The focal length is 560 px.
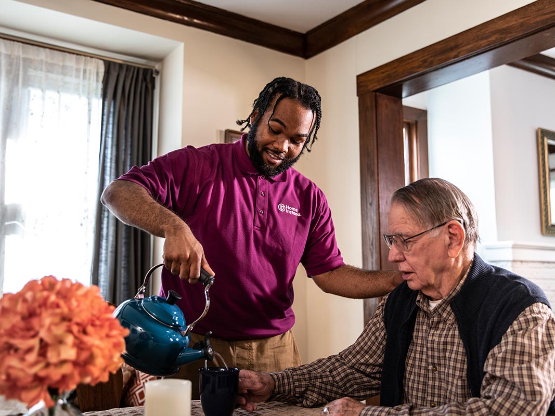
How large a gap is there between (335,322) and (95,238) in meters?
1.47

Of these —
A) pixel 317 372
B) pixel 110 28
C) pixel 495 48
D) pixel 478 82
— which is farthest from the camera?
pixel 478 82

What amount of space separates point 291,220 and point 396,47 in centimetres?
150

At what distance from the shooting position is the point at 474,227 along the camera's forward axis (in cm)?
147

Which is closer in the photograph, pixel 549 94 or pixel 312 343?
pixel 312 343

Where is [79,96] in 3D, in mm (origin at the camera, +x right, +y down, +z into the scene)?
(-1150, -646, 3269)

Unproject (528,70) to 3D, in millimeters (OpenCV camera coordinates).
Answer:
(1947, -1066, 4375)

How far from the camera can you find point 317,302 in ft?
11.3

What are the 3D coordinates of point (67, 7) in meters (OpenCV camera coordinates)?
(-1.08, -1.03, 2.89)

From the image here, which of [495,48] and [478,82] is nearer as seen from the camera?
[495,48]

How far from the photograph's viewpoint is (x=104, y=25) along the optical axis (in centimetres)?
301

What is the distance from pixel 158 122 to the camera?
3.48 meters

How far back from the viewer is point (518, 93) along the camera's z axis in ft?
14.1

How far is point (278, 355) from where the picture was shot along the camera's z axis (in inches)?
74.3

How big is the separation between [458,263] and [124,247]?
7.43 ft

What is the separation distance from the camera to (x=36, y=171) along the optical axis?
3.11m

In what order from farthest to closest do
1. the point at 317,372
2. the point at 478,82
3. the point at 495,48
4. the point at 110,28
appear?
the point at 478,82 → the point at 110,28 → the point at 495,48 → the point at 317,372

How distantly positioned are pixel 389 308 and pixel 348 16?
2197 mm

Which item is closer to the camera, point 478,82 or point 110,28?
point 110,28

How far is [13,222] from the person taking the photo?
9.93 feet

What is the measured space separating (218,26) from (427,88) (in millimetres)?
1262

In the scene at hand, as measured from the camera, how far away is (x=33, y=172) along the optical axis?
3103mm

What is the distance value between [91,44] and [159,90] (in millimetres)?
468
